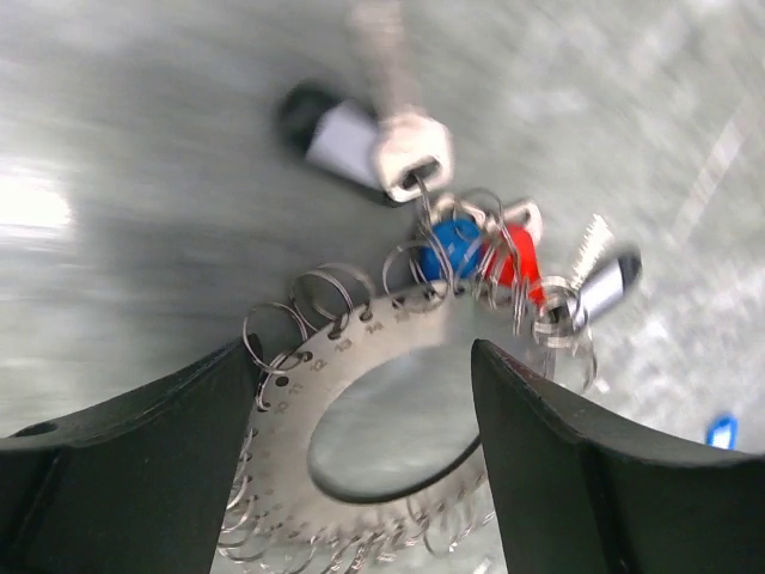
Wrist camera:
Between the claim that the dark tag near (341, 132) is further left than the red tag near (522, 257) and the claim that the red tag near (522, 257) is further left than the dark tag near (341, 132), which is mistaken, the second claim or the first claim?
the second claim

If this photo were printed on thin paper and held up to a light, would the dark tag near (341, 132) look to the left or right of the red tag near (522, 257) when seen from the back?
right

